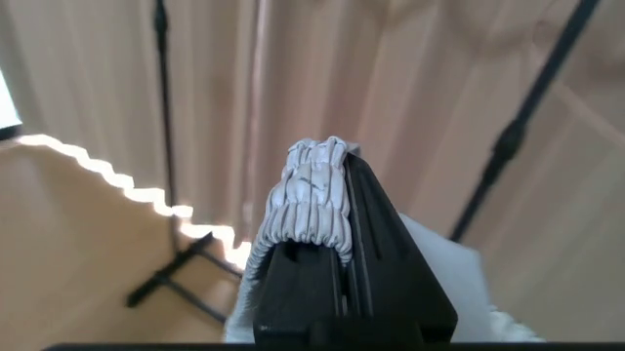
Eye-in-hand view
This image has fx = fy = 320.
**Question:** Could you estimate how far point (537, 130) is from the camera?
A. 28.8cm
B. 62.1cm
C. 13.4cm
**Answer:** B.

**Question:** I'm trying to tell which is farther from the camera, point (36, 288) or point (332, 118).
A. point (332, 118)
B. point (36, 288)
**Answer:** B.

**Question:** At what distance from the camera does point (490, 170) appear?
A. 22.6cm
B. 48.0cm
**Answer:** B.

